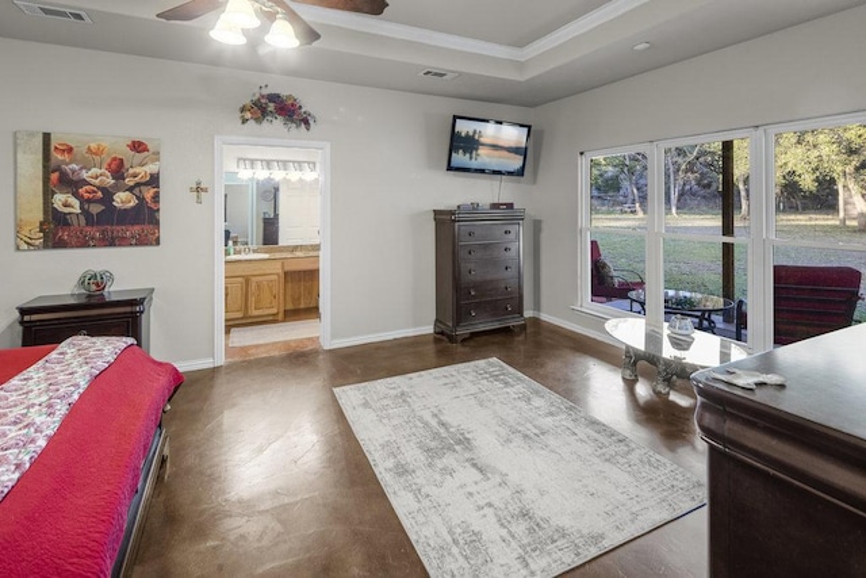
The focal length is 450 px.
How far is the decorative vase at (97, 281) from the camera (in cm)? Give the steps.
Edges: (77, 281), (114, 281)
Actual span ≈ 29.6 cm
Apparent span = 114 - 77 = 37 px
Distance from the camera = focal length × actual span / apparent span = 450 × 29.6 / 37 = 360.0 cm
